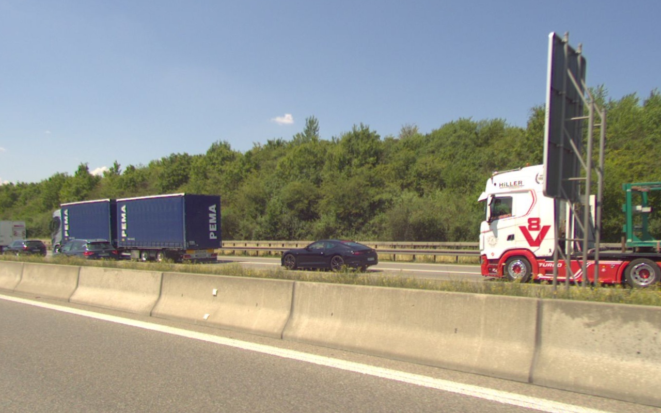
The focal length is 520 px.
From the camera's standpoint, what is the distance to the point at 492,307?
551 cm

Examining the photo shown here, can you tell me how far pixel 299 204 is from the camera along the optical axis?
5018cm

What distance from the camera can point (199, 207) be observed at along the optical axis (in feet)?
97.3

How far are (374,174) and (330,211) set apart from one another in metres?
5.30

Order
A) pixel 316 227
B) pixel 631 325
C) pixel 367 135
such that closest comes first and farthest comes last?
pixel 631 325 → pixel 316 227 → pixel 367 135

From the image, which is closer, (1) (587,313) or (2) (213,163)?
(1) (587,313)

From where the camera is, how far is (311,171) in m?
55.3

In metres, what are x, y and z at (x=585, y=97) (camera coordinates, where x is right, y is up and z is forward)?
(3.34, 1.38, 6.88)

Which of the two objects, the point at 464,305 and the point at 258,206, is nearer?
the point at 464,305

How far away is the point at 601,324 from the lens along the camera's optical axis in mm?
4819

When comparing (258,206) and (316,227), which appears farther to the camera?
(258,206)

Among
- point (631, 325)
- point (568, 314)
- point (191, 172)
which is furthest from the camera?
point (191, 172)

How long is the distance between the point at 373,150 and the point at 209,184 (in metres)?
23.6

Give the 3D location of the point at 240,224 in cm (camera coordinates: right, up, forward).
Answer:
(-967, -191, 5493)

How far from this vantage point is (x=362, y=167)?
172 ft

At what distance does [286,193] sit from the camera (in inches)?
1988

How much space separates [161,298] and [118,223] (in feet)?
87.3

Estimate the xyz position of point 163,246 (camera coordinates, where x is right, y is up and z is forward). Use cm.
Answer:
(-988, -229, 3022)

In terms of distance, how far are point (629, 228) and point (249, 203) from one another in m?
42.9

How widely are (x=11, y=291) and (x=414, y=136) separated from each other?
47.5 m

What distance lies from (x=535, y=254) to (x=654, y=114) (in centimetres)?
2911

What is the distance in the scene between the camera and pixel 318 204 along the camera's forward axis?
172 feet

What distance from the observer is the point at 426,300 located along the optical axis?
607 cm
